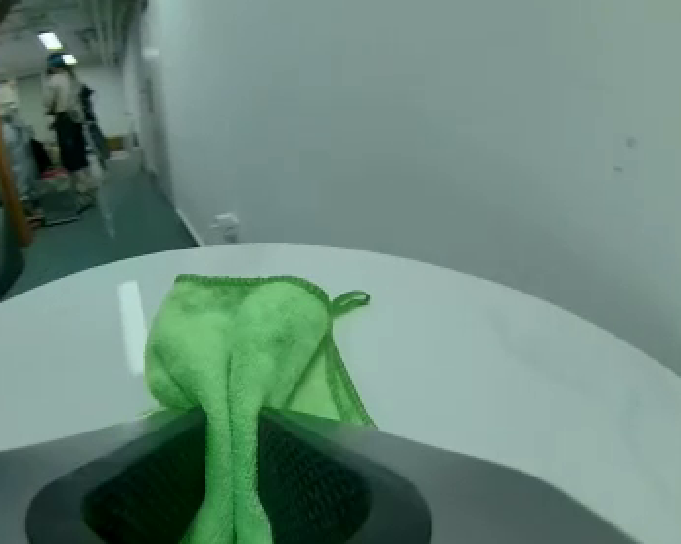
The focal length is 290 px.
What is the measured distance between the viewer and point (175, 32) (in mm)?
1035

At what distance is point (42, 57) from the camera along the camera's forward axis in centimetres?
196.3

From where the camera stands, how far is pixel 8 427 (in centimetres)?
7.9

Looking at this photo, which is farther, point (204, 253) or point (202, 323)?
point (204, 253)

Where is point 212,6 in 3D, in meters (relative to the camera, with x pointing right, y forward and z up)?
(-0.345, 0.712, 0.885)

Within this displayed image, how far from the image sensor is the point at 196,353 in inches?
4.33

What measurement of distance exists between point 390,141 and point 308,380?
0.403 m

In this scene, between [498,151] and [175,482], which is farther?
[498,151]

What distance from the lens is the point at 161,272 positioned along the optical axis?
21.2 centimetres

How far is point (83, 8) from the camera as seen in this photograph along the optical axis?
1816 millimetres

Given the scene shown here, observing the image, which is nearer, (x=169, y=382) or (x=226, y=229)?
(x=169, y=382)

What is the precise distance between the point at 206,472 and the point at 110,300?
15.7cm

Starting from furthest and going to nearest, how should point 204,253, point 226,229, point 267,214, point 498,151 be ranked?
point 226,229, point 267,214, point 498,151, point 204,253

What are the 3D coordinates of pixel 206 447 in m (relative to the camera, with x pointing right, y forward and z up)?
(-0.046, 0.093, -0.067)

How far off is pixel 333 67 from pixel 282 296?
1.643 feet

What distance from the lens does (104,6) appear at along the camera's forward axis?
189.9cm

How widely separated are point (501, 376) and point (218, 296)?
18.0 cm

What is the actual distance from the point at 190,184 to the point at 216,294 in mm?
1515

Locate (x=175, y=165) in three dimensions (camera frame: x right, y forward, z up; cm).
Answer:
(-100.5, 159.5, 69.5)

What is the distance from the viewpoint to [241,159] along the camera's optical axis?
2.740 ft

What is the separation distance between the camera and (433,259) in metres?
0.440

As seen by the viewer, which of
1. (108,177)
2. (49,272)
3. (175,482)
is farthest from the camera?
(108,177)

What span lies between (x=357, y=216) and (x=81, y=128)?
3.033m
